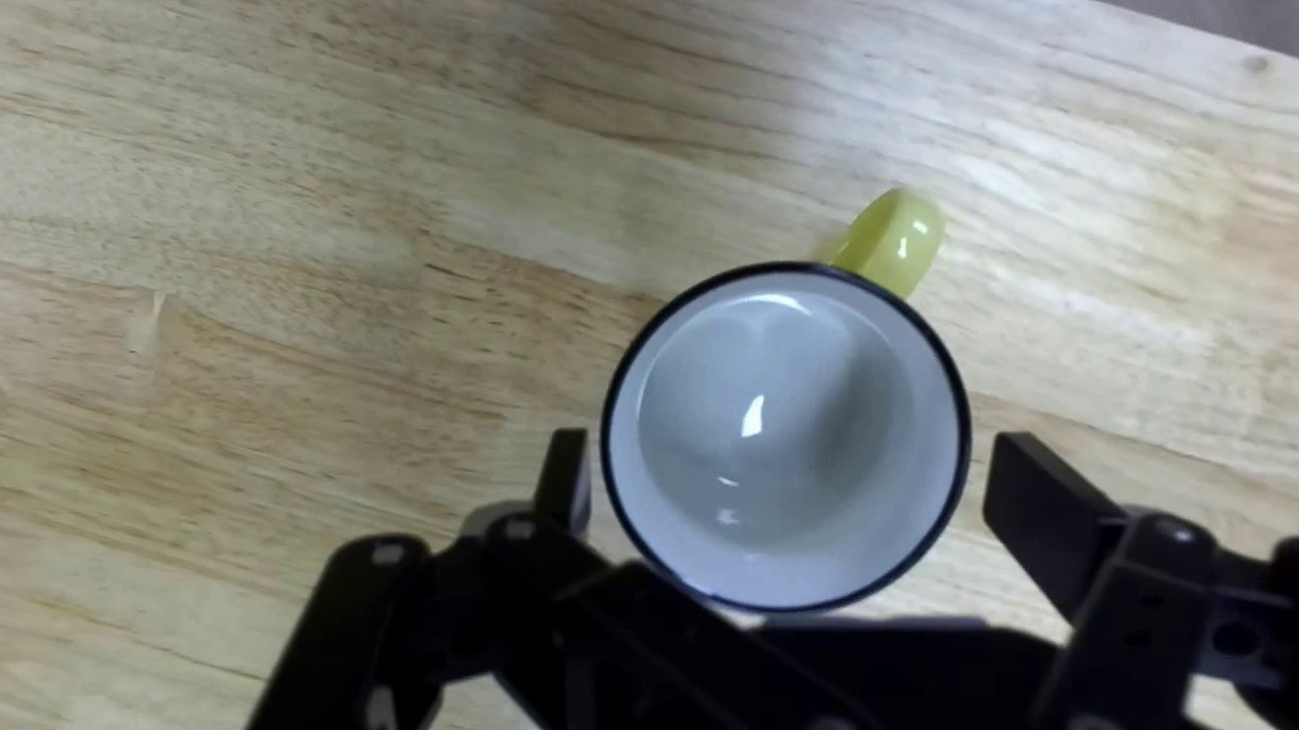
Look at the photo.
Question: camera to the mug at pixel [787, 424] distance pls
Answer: It's about 10.9 inches away.

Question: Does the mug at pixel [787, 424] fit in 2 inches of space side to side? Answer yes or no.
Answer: no

